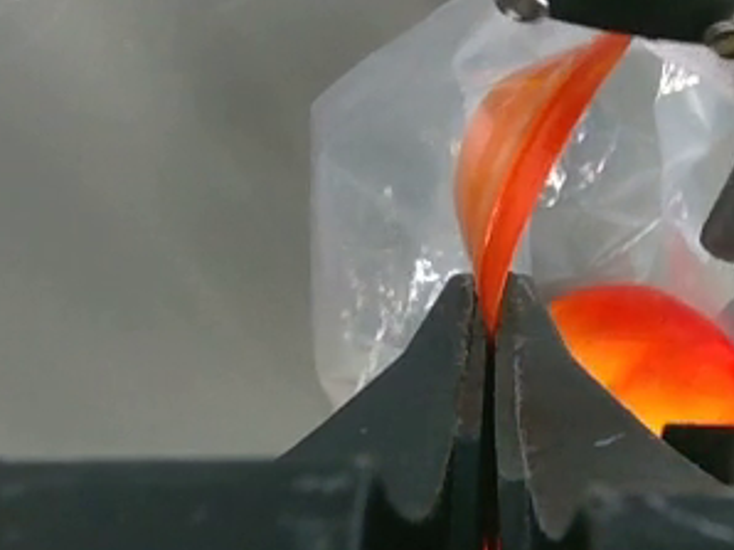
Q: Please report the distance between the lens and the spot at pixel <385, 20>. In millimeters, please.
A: 290 millimeters, roughly.
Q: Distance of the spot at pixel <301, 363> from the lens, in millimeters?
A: Approximately 287 millimeters.
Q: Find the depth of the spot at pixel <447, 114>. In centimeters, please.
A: The spot at pixel <447, 114> sits about 28.9 centimeters away.
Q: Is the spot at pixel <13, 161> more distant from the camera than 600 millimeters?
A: No.
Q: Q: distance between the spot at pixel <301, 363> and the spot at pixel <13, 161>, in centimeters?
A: Roughly 9.5 centimeters in a straight line.
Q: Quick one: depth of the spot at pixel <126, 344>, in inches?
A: Close to 10.5 inches.
